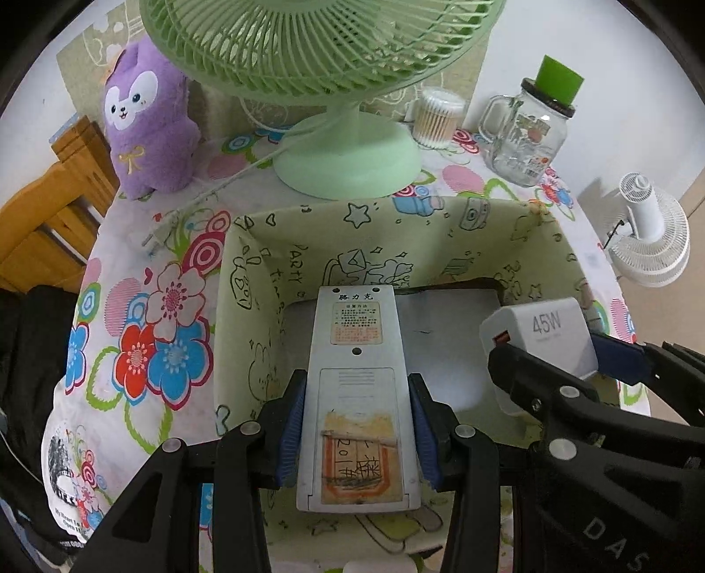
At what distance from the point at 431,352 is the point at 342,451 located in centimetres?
11.9

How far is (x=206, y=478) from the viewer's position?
0.203 feet

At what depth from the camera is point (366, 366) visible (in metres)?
0.114

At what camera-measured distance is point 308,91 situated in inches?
5.31

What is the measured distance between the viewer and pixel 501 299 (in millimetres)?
203

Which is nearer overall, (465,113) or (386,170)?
(386,170)

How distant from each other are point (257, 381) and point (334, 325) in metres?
0.044

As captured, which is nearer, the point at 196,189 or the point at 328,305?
the point at 328,305

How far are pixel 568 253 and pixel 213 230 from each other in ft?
0.975

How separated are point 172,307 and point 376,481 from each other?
0.217 metres

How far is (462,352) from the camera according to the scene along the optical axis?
19.3 cm

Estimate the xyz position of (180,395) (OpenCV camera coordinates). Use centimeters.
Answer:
(-13.8, 6.9, 17.3)

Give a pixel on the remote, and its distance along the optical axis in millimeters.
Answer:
[356, 373], 112 millimeters

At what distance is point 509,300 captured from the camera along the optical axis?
0.615ft

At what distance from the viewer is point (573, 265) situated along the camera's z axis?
123 millimetres

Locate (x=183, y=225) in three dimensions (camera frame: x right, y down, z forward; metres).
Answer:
(-0.183, -0.087, 0.237)

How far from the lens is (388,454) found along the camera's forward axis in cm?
8.9
